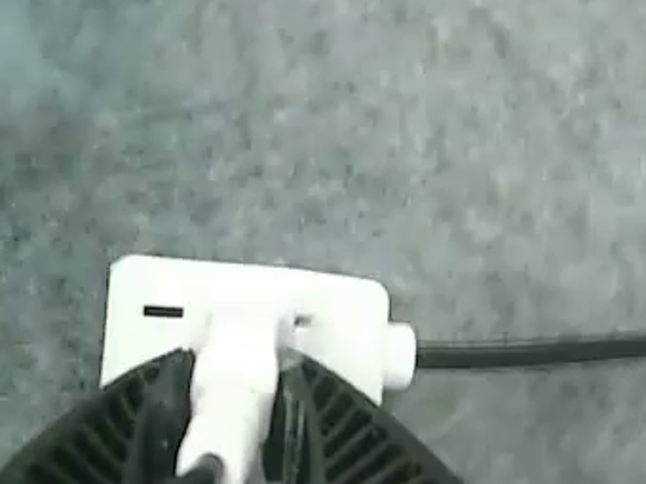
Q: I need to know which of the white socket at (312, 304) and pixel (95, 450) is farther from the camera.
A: white socket at (312, 304)
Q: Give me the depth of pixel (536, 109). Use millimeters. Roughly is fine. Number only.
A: 184
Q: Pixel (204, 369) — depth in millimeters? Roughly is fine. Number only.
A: 124
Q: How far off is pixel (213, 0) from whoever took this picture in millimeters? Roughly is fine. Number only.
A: 168
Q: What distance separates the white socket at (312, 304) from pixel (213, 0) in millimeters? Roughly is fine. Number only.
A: 65
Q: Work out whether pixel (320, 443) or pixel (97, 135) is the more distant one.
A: pixel (97, 135)
